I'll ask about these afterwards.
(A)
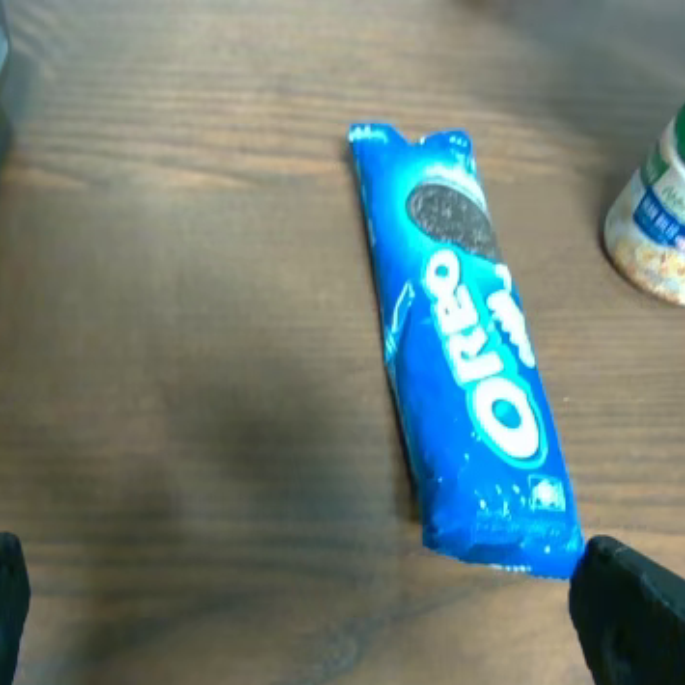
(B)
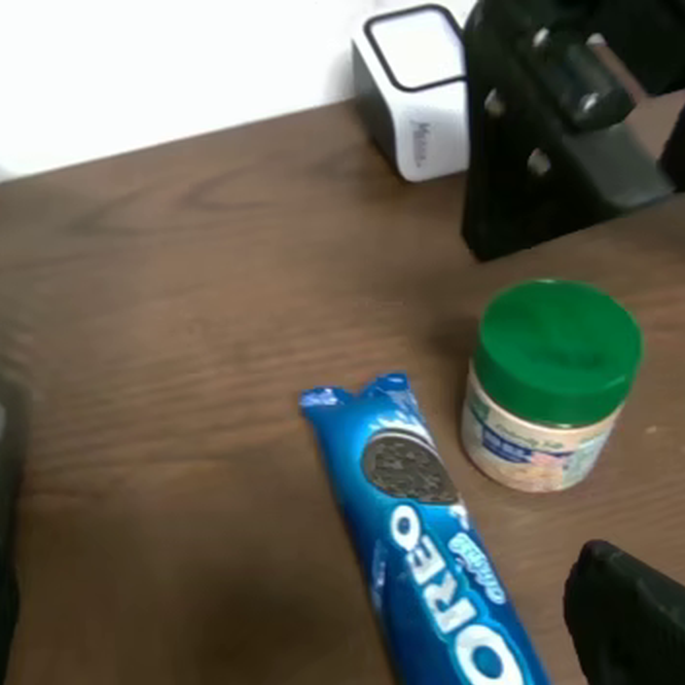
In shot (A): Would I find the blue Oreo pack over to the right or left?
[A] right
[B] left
A
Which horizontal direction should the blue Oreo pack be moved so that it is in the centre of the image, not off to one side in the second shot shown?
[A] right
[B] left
B
